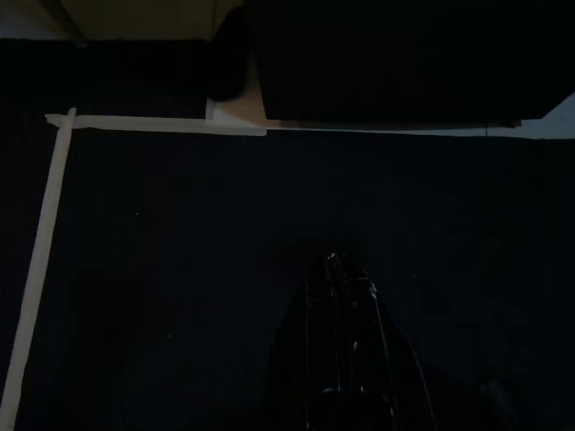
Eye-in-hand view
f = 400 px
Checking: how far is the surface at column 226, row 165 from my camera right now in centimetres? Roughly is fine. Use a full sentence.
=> From the lens, the surface at column 226, row 165 is about 75 cm away.
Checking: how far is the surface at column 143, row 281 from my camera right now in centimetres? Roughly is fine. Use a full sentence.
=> From the lens, the surface at column 143, row 281 is about 69 cm away.
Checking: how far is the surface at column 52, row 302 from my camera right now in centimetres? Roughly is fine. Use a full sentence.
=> From the lens, the surface at column 52, row 302 is about 69 cm away.
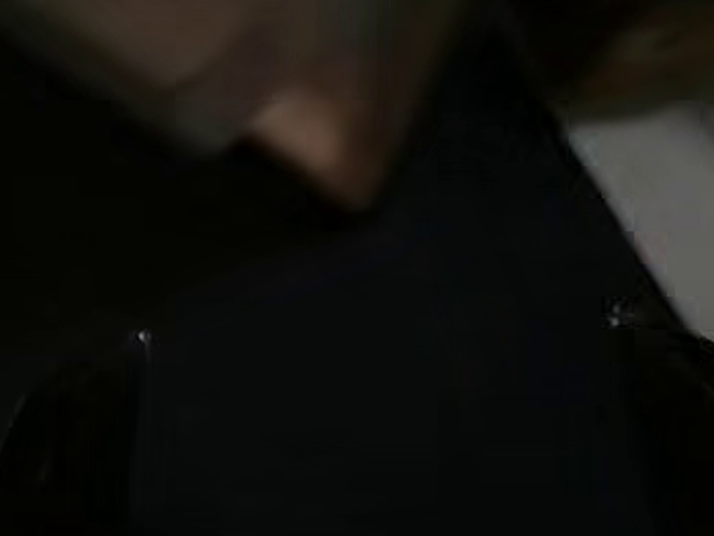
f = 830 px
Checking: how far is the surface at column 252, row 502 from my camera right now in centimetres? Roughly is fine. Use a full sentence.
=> From the lens, the surface at column 252, row 502 is about 59 cm away.
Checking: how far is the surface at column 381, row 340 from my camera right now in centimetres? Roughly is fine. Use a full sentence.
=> From the lens, the surface at column 381, row 340 is about 61 cm away.
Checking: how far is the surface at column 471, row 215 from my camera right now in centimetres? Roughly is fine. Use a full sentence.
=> From the lens, the surface at column 471, row 215 is about 63 cm away.
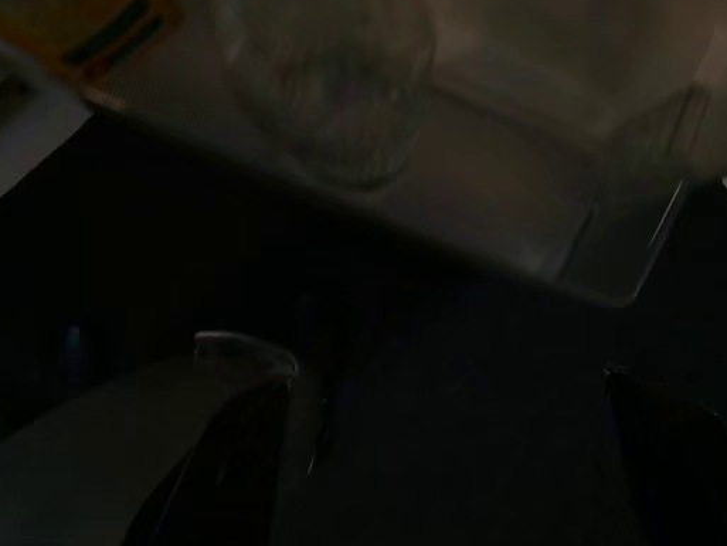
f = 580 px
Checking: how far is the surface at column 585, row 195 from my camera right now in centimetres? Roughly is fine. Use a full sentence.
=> From the lens, the surface at column 585, row 195 is about 27 cm away.
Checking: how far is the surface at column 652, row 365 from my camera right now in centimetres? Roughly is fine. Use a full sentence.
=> From the lens, the surface at column 652, row 365 is about 60 cm away.
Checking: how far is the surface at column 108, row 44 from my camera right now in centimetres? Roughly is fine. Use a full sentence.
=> From the lens, the surface at column 108, row 44 is about 22 cm away.
